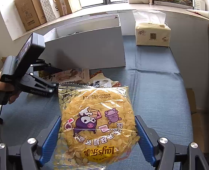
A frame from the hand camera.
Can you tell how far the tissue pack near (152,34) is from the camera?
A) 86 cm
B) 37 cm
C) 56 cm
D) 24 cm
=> B)
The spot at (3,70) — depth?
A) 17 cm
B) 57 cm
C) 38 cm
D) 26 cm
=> A)
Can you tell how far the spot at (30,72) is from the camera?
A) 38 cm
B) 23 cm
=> B)
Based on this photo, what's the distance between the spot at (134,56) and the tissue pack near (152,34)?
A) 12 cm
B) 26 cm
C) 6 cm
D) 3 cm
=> A)
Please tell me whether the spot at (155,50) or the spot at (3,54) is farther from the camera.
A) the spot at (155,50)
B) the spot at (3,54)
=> B)
